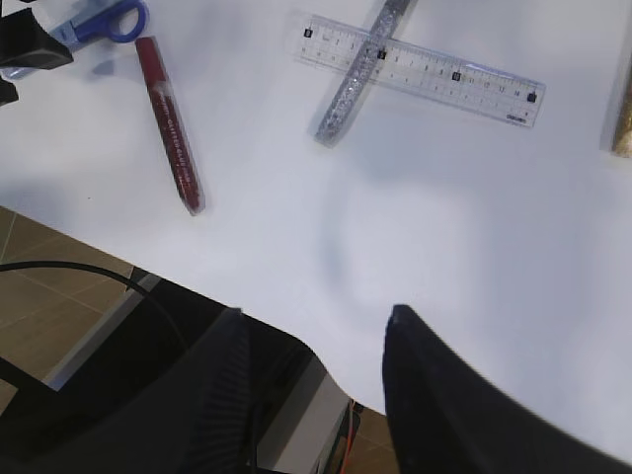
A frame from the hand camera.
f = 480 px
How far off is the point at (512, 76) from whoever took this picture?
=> Around 316 mm.
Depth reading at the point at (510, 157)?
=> Maybe 320 mm.
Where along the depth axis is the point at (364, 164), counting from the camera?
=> Its depth is about 337 mm.
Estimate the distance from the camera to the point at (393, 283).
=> That's 338 mm.
